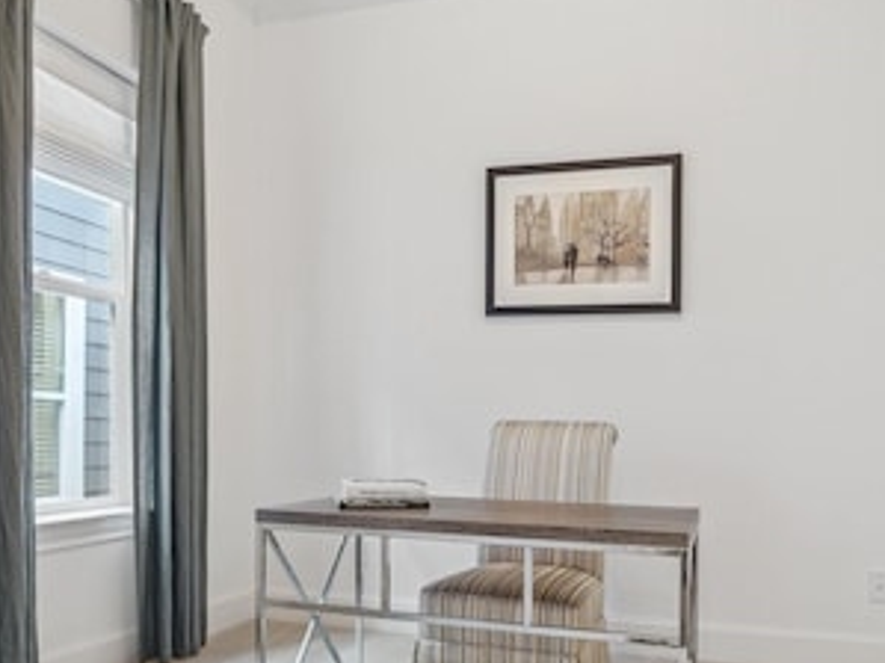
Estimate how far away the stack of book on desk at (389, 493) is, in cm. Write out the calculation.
Edge pixels: (338, 493), (430, 493)
True span: about 25.4 cm
Span in pixels = 430 - 338 = 92 px
Focal length: about 780 px
Distance = focal length * true span / span in pixels = 780 * 25.4 / 92 = 215.3 cm
